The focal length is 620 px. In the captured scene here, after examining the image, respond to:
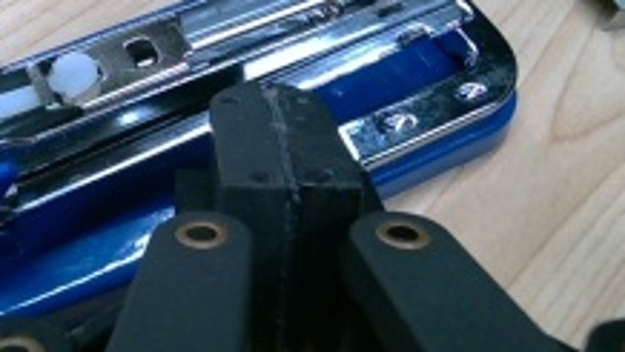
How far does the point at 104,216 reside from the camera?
0.332ft

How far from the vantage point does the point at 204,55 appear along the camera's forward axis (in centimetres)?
10.2

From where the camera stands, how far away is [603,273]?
0.131 m

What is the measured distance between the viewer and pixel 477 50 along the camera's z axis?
0.132 m

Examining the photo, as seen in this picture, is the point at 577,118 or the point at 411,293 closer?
the point at 411,293

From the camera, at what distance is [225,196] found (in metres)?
0.071

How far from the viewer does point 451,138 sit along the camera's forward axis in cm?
12.4

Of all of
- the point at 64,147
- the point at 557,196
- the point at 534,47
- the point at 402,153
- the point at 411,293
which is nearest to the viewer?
the point at 411,293

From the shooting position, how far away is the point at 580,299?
12.7 centimetres

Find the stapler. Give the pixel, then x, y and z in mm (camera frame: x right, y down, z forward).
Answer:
[67,141], at (-37, -5, 90)

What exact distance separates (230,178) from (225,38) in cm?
4.2

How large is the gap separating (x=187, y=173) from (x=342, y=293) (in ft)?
0.113

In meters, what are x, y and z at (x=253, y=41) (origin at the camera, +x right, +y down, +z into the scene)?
(-0.011, -0.024, 0.108)

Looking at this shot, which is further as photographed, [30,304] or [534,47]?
[534,47]

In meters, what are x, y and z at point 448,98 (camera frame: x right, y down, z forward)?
(0.025, -0.015, 0.124)

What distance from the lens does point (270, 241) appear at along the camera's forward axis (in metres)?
0.074

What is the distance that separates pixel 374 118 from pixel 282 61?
21 mm

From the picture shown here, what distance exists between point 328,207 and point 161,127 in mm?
40
